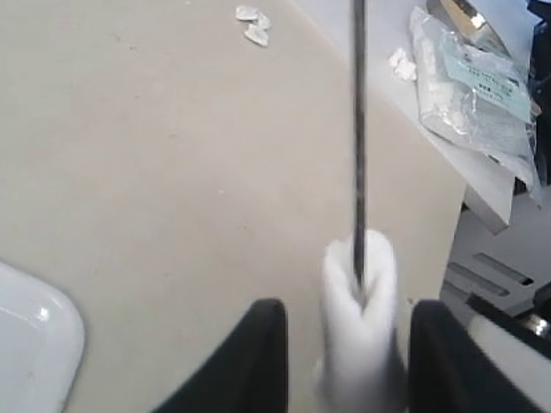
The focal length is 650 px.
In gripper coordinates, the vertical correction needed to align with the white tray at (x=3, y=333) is 5 inches down.
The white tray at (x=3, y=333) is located 12 inches from the end effector's fingertips.
